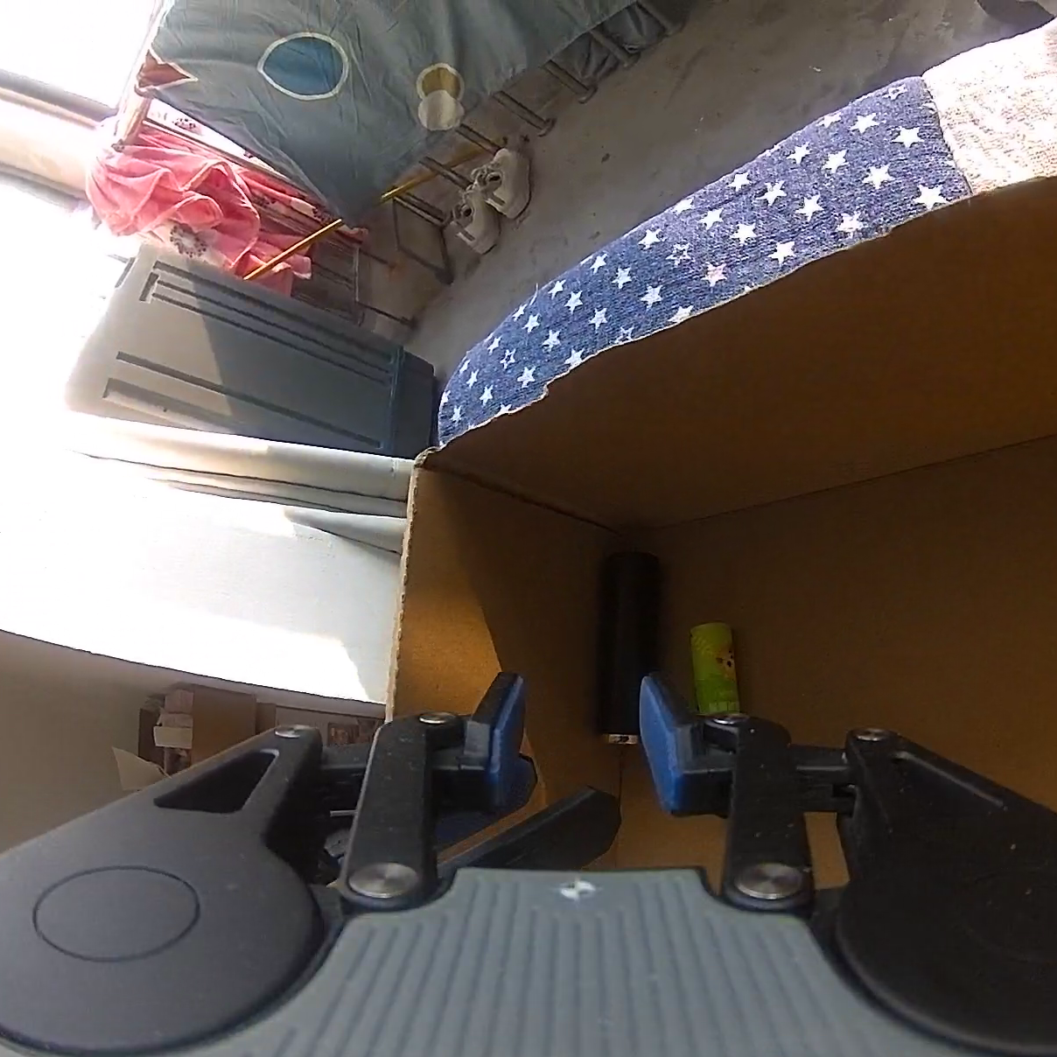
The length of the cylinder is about 8.3 cm.
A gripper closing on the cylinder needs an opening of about 2.7 cm.
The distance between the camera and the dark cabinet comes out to 120.1 cm.
